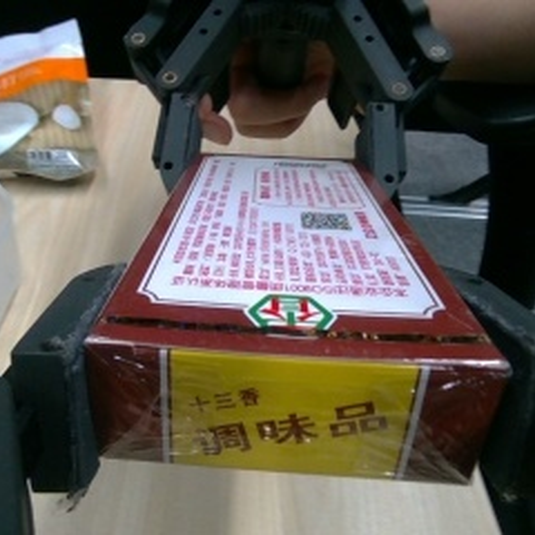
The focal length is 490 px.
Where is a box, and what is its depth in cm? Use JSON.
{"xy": [293, 353], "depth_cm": 6.7}
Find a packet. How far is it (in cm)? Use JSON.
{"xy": [10, 79], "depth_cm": 40.6}
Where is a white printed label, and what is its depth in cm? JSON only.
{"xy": [279, 228], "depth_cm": 10.5}
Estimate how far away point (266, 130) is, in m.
0.259
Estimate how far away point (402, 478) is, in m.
0.075
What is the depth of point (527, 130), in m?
0.344
